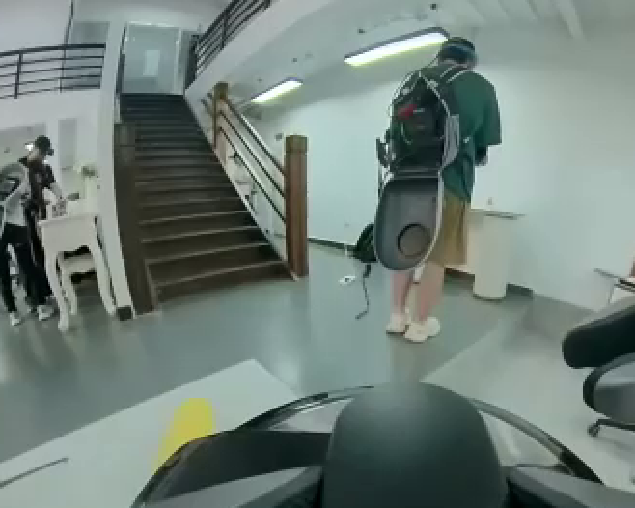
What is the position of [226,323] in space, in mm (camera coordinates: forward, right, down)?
(1904, -597, 426)

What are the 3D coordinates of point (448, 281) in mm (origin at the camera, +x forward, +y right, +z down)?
(2648, 1261, 231)

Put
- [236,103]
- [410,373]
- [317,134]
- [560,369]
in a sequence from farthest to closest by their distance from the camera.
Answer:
[236,103] → [317,134] → [560,369] → [410,373]

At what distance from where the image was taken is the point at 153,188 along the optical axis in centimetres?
324.3

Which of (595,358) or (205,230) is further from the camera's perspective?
(205,230)

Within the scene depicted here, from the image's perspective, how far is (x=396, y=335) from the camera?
1.611m

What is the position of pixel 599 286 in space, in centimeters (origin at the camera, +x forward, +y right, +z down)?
(165.2, 223.5, 14.3)

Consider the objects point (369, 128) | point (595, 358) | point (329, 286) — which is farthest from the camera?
point (369, 128)

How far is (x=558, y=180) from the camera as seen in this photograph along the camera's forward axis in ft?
6.328

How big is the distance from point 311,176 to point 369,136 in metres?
1.224

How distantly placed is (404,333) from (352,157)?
2825 mm

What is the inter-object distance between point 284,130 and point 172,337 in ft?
13.618

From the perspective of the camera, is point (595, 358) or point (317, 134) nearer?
point (595, 358)

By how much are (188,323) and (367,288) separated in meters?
1.397

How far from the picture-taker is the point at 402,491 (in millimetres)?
69

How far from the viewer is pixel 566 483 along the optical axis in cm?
5.0

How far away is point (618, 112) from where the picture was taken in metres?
1.489

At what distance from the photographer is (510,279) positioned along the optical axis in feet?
7.559

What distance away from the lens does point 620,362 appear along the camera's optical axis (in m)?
0.075

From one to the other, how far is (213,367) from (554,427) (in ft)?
5.951

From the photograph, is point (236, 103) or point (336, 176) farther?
point (236, 103)

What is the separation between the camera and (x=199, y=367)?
1434 millimetres

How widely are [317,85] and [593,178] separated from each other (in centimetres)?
381.4
